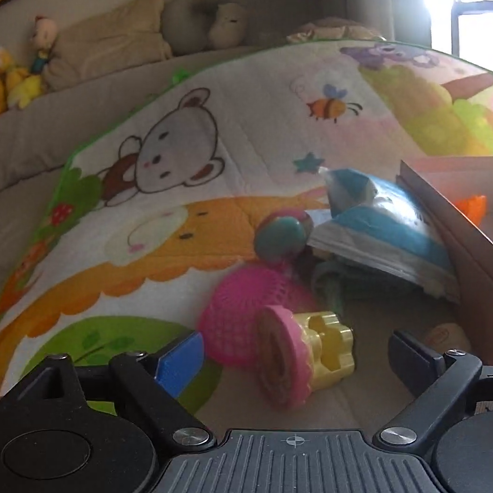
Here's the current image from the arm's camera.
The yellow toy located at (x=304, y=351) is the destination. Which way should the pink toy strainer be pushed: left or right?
Right.
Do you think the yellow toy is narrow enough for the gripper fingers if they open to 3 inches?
Yes.
